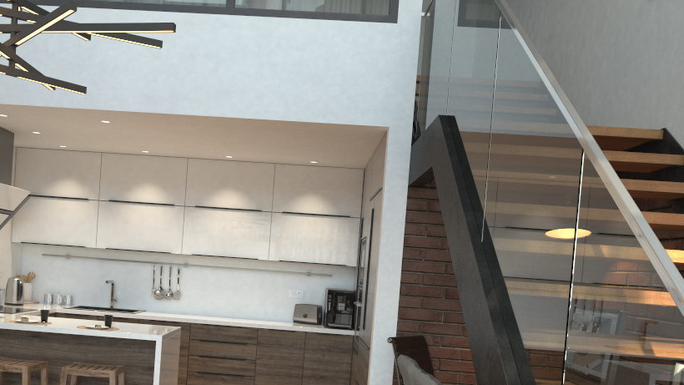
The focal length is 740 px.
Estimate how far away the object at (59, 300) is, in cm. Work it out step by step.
Endpoints: (43, 300), (72, 301)
True size ≈ 29.5 cm
Size in the image = sqrt((72 - 43)^2 + (301 - 300)^2) = 29 px
Depth = focal length * true size / size in the image = 740 * 29.5 / 29 = 752.8 cm
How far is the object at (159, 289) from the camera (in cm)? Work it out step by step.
Endpoints: (161, 264), (161, 299)
True size ≈ 35.4 cm
Size in the image = 299 - 264 = 35 px
Depth = focal length * true size / size in the image = 740 * 35.4 / 35 = 748.5 cm
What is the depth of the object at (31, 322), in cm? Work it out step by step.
Endpoints: (10, 321), (52, 323)
True size ≈ 31.2 cm
Size in the image = sqrt((52 - 10)^2 + (323 - 321)^2) = 42 px
Depth = focal length * true size / size in the image = 740 * 31.2 / 42 = 549.7 cm
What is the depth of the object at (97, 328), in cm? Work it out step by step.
Endpoints: (77, 326), (118, 328)
True size ≈ 29.9 cm
Size in the image = sqrt((118 - 77)^2 + (328 - 326)^2) = 41 px
Depth = focal length * true size / size in the image = 740 * 29.9 / 41 = 539.7 cm
